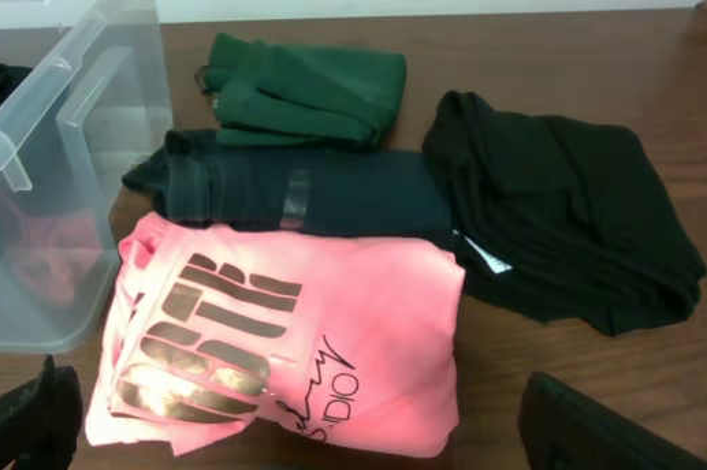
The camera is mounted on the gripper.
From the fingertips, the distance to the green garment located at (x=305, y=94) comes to twenty-eight centimetres.
